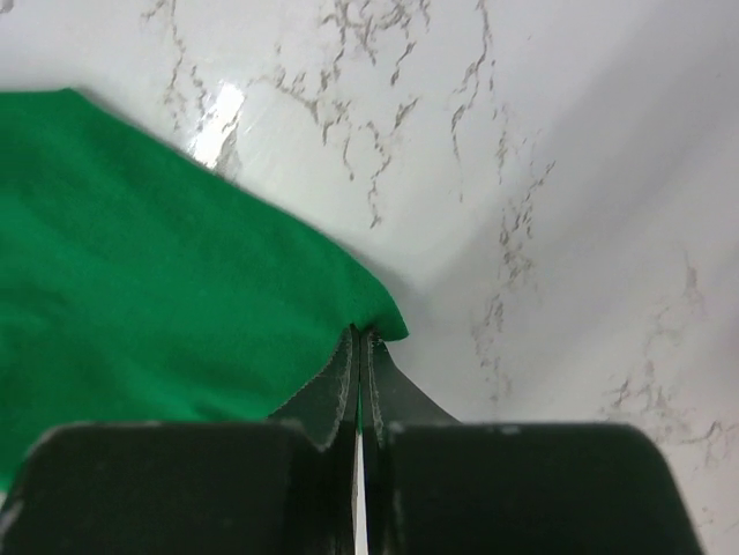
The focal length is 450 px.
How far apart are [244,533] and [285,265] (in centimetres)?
12.3

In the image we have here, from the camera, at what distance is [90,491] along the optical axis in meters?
0.031

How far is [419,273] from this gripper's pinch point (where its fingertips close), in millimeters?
30

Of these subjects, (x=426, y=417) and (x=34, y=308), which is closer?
(x=426, y=417)

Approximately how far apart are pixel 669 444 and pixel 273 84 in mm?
183

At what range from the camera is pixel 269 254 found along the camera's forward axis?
0.488ft

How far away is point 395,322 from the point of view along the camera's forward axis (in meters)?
0.153

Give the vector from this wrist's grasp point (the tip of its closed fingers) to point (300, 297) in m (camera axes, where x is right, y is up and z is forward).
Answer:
(-0.021, 0.014, 0.004)

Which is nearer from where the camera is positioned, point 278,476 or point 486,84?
point 278,476

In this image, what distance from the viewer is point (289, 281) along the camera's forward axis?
0.495 feet

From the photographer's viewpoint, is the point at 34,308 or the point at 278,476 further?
the point at 34,308

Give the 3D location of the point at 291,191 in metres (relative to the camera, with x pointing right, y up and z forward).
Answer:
(-0.024, 0.028, 0.144)

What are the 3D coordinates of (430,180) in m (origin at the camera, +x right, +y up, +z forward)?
(0.019, 0.030, 0.140)

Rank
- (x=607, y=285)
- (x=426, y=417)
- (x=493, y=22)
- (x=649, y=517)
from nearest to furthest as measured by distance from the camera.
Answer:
(x=649, y=517)
(x=426, y=417)
(x=493, y=22)
(x=607, y=285)

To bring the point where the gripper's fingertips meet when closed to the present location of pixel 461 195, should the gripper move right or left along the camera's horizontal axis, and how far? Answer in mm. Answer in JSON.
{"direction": "right", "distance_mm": 31}

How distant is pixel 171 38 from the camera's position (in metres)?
0.133

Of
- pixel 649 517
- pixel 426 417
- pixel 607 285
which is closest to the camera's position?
pixel 649 517

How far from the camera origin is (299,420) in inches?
3.07

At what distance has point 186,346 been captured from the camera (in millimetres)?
161

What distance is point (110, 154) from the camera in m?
0.141

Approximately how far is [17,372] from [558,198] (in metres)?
0.199

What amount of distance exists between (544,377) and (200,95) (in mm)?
146

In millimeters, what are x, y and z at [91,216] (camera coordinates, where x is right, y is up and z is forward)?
(-90, 20, 147)

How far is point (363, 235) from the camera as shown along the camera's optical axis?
14.7 centimetres

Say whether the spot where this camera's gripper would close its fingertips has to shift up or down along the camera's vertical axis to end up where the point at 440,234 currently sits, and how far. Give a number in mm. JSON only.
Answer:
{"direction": "up", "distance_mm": 35}

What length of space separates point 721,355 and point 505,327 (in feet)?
0.238

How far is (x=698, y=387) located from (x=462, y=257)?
0.095 meters
